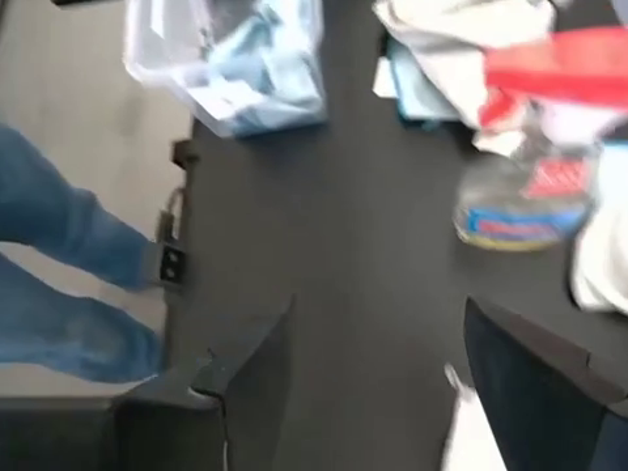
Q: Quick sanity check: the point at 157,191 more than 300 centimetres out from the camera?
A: No.
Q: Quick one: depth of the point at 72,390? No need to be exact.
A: ~148 centimetres.
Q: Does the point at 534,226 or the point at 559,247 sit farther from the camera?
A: The point at 559,247.
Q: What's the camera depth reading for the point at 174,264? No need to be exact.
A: ~49 centimetres.
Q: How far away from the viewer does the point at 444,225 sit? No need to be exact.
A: ~45 centimetres.
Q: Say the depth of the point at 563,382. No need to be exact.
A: ~6 centimetres.
